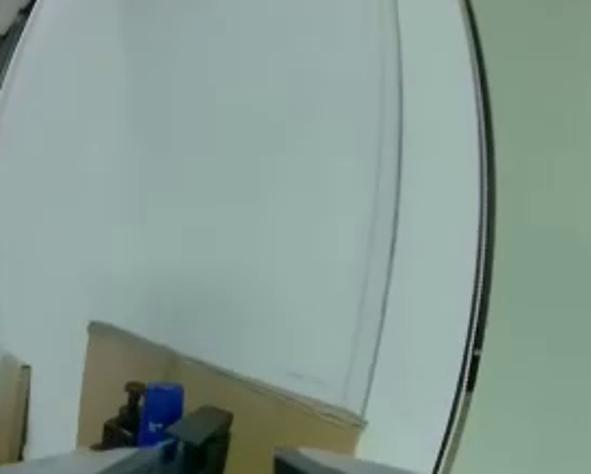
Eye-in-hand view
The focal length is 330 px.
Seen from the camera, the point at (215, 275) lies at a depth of 51.0 cm.
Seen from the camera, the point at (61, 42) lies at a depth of 117.2 cm.
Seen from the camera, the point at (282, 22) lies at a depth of 58.5 cm.
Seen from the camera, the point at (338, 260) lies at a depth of 43.7 cm.
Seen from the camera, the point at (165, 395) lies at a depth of 35.8 cm.
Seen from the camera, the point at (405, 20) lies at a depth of 45.1 cm.
